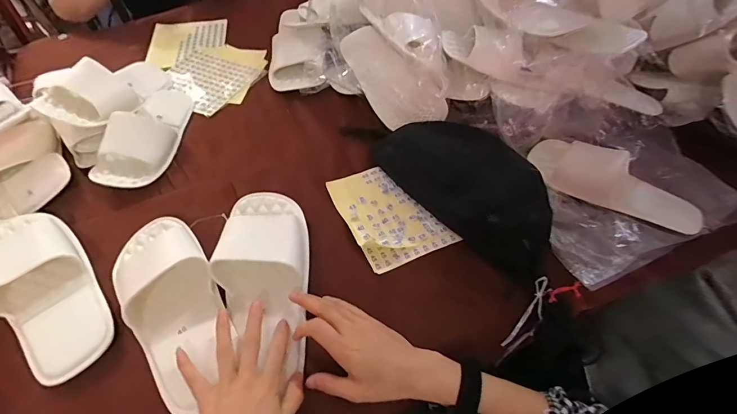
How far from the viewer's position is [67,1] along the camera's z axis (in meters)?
0.820

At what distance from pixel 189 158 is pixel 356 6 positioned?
403 millimetres

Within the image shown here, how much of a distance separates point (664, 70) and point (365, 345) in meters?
0.634

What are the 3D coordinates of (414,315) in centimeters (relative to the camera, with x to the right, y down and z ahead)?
(5.5, 12.8, 46.8)

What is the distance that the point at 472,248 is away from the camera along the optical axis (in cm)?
52.5

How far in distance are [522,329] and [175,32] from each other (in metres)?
0.892

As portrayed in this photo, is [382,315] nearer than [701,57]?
Yes

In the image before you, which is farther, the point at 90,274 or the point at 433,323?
the point at 90,274

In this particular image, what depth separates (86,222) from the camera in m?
0.569

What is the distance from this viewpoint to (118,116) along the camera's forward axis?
616mm

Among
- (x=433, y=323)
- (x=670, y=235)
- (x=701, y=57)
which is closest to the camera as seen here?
(x=433, y=323)

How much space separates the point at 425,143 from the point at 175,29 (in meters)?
0.664

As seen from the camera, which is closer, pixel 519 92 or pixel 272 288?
pixel 272 288

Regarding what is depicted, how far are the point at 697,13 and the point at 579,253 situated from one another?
37.1 centimetres

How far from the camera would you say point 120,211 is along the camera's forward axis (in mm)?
581

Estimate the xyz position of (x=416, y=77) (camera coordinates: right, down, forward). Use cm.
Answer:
(7.5, -20.3, 61.9)

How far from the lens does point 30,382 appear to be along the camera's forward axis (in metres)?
0.430

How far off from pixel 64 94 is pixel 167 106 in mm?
147

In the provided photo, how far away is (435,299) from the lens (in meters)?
0.485

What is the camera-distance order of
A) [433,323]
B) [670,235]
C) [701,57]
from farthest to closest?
[701,57] > [670,235] > [433,323]

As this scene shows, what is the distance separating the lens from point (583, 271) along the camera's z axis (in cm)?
49.2

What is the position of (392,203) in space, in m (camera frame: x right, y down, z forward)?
(0.035, -0.005, 0.581)

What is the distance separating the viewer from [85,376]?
1.431ft
